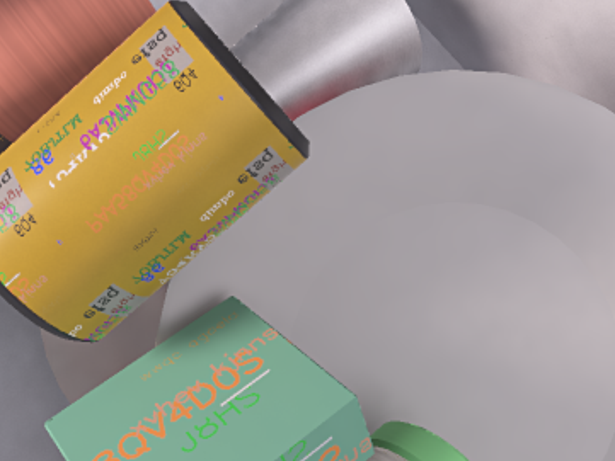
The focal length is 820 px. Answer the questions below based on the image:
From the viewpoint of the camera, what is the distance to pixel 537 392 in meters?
0.35

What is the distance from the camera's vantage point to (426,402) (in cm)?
34.9

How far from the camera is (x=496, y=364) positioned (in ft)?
1.16

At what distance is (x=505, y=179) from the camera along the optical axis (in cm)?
35.1

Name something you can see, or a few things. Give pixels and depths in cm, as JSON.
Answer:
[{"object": "plate", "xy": [520, 320], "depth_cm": 35.5}, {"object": "cup", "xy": [333, 38], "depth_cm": 42.7}]

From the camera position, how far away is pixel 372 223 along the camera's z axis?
0.35m

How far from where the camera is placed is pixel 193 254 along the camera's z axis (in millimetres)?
289

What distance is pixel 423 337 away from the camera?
0.35m
